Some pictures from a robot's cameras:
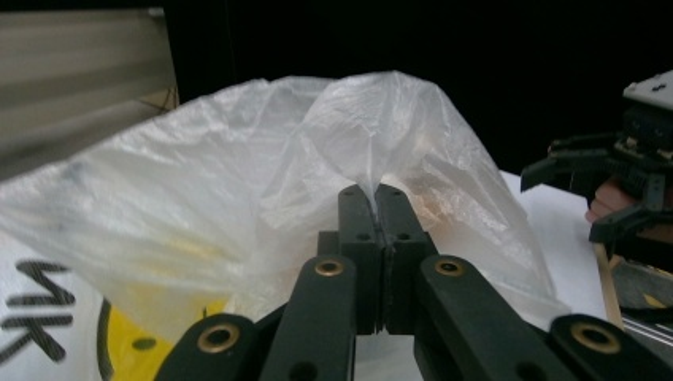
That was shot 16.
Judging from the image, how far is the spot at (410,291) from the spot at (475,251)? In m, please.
Best guess: 0.090 m.
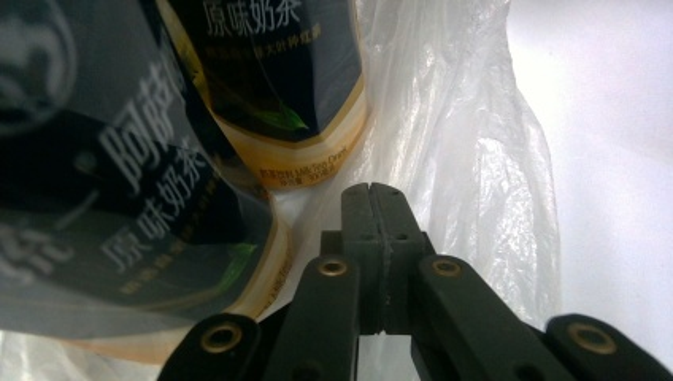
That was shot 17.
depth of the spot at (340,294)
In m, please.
Roughly 0.063 m from the viewpoint.
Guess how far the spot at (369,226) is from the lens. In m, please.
It's 0.084 m away.
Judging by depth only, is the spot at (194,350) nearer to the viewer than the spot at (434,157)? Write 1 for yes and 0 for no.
1
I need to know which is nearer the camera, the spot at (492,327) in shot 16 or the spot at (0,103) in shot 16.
The spot at (492,327) in shot 16 is nearer the lens.
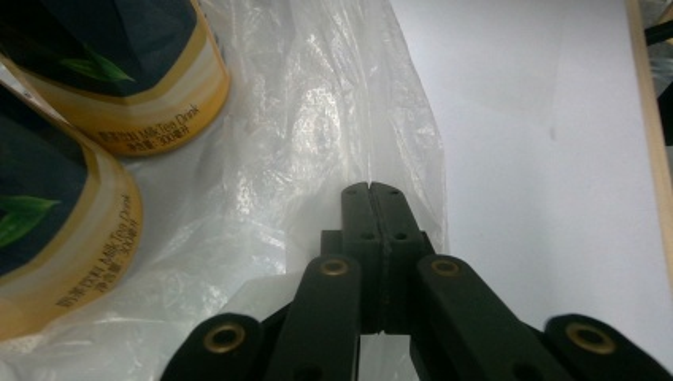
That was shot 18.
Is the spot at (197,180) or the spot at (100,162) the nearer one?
I'd say the spot at (100,162).
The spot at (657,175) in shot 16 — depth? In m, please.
About 0.293 m from the camera.
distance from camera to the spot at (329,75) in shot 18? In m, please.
About 0.125 m from the camera.
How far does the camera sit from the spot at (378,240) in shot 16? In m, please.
Around 0.084 m.
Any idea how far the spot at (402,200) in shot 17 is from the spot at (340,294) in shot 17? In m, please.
Straight line: 0.040 m.
